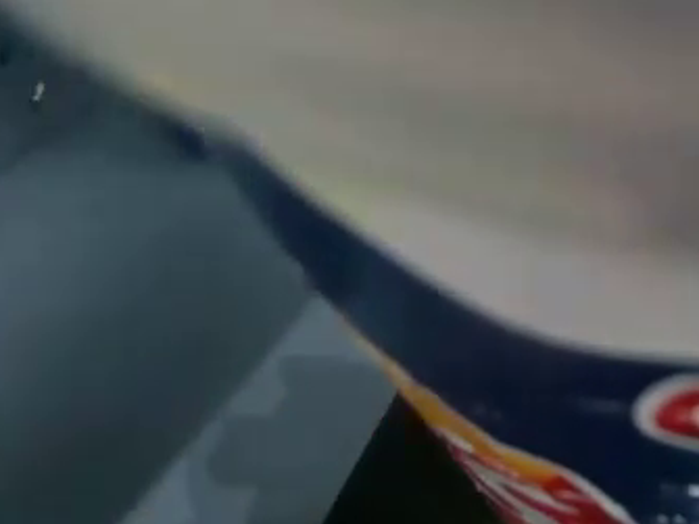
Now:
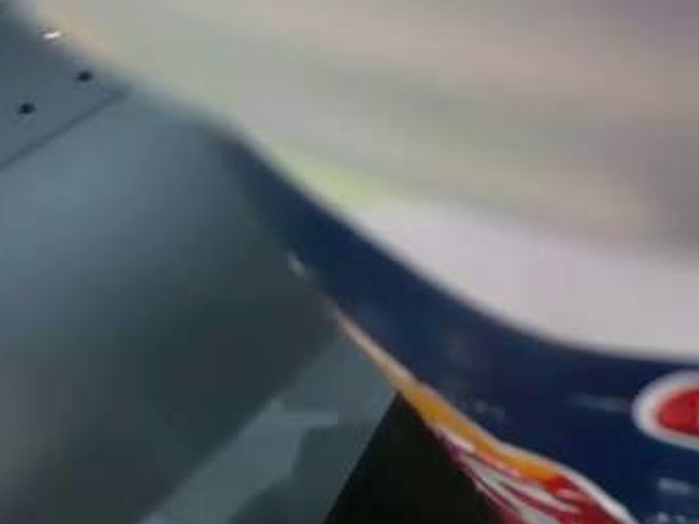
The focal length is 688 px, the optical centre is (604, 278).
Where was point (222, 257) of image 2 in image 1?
[65, 368]
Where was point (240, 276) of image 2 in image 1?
[88, 384]
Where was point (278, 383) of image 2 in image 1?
[141, 488]
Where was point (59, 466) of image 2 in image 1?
out of view
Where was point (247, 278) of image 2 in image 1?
[95, 385]
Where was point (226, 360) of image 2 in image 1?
[80, 474]
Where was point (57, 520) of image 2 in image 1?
out of view
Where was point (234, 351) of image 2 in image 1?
[89, 464]
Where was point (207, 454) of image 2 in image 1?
out of view
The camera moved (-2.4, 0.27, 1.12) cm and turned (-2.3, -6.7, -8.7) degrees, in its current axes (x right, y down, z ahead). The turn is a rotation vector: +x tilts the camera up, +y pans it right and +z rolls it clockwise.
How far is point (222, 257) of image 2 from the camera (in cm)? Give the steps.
Same point in image 1: (65, 368)
Lens distortion: too large to triangulate
Depth ≈ 26.8 cm
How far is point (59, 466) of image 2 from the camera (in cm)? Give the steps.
Same point in image 1: out of view, so can't triangulate
Depth ≈ 22.5 cm
